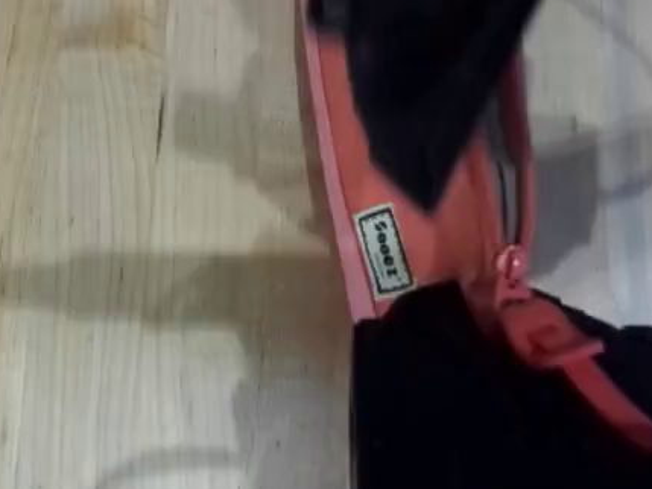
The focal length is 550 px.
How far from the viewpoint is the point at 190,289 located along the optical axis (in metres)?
0.248

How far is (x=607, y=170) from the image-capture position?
0.960 ft

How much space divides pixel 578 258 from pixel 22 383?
265 millimetres

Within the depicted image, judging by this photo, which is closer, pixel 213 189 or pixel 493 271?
pixel 493 271

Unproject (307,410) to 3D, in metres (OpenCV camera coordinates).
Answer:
(-0.008, 0.075, 0.248)

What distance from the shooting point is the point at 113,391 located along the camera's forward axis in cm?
23.6

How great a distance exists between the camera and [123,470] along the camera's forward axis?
0.232 metres

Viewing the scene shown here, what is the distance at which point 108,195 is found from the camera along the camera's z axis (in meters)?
0.248

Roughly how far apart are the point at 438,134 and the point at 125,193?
0.159 metres

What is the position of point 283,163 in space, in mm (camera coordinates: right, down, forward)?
(-20, -38, 264)

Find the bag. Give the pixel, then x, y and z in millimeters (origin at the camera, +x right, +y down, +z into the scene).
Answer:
(383, 236), at (21, -3, 199)

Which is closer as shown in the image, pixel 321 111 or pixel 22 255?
pixel 321 111

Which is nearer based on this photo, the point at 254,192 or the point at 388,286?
the point at 388,286

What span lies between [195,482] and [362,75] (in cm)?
17.9

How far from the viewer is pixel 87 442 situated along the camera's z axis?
0.231 meters

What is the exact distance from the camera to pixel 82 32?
257mm

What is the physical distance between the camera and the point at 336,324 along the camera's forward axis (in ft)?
0.840

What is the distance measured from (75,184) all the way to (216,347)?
3.72 inches
